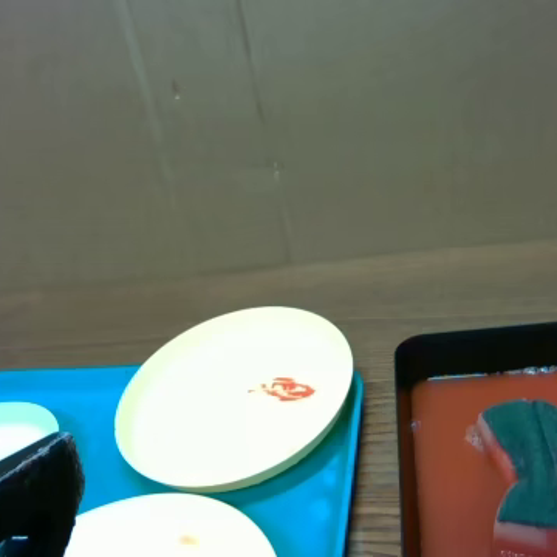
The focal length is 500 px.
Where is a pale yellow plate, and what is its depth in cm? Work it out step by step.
Pixel: (232, 401)
Edge pixels: (127, 460), (345, 339)
Apparent size = sqrt((345 - 127)^2 + (460 - 339)^2) = 249 px
Actual size: about 18.3 cm
Distance from the camera = focal length * actual size / apparent size = 500 * 18.3 / 249 = 36.7 cm
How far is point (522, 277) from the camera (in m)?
0.521
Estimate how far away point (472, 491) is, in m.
0.292
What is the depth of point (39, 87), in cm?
61.8
